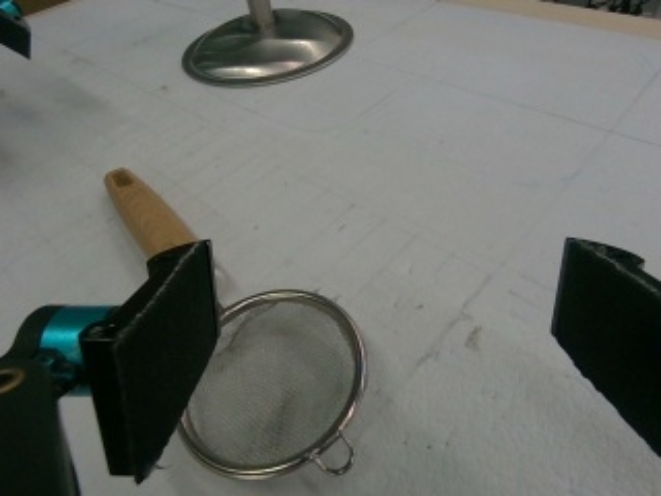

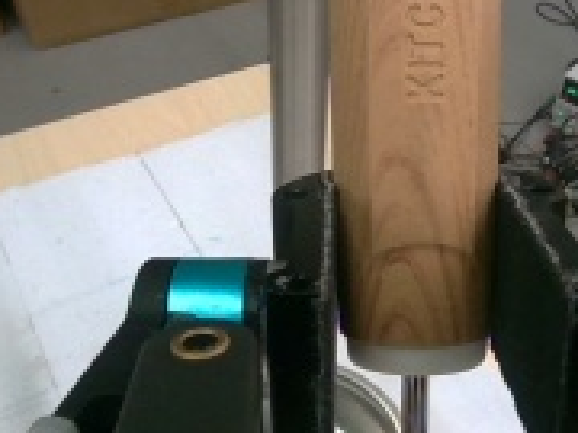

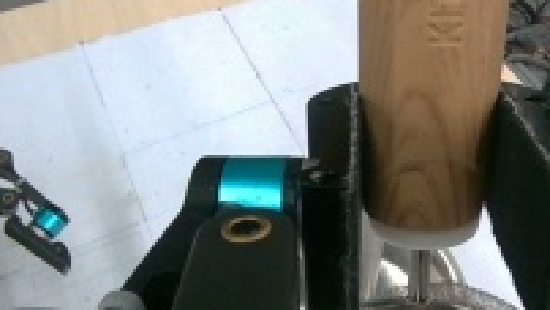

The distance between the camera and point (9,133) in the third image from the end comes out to 335 millimeters.
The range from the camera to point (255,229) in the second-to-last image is 555 millimeters.
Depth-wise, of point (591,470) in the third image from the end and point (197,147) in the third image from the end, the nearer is point (591,470) in the third image from the end.
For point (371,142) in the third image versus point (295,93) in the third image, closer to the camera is point (371,142) in the third image.
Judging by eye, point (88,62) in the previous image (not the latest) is 1871 millimeters from the camera.
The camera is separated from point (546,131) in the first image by 256 millimeters.
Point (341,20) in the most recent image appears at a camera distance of 558 millimeters.
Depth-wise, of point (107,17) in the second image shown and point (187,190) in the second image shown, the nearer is point (187,190) in the second image shown.
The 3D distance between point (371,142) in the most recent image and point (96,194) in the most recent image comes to 391 millimeters.
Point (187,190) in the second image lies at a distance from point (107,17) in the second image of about 1483 millimeters.
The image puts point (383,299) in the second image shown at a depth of 92 millimeters.
